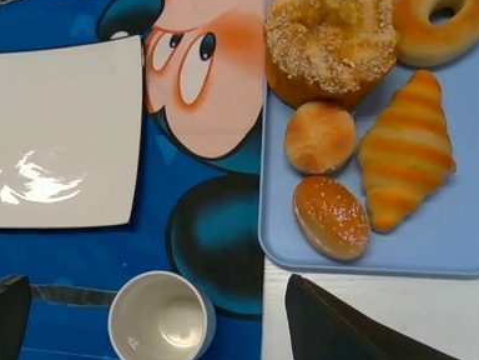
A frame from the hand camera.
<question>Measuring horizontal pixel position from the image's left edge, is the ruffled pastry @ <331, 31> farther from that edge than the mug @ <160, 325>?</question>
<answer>yes</answer>
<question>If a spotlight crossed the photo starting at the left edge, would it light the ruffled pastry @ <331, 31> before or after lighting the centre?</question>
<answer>after</answer>
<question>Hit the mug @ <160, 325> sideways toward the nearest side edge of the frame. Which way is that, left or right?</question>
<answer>left</answer>
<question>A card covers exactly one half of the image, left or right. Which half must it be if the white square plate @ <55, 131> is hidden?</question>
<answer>left</answer>
